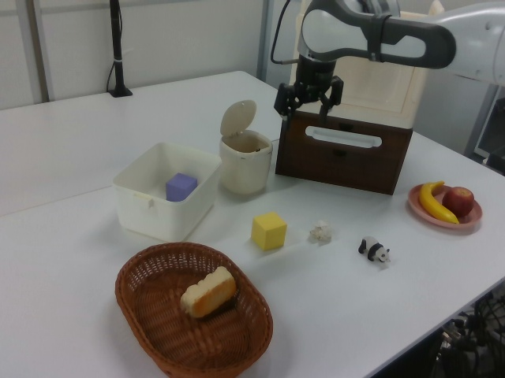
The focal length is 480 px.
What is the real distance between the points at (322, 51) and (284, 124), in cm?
26.9
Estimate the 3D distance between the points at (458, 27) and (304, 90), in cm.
37.7
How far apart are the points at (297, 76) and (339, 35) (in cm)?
23.2
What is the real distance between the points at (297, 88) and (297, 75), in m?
0.027
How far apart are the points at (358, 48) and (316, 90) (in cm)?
26.4
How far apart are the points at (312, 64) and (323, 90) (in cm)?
9.0
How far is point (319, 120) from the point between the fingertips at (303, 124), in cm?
4.2
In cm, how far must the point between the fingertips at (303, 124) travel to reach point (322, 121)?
4.4
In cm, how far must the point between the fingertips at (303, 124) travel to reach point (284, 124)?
5.5
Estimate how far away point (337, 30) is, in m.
0.735
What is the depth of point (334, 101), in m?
1.034
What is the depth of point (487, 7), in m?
0.642
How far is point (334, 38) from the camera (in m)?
0.743
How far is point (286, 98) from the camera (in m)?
0.970
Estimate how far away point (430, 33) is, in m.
0.650
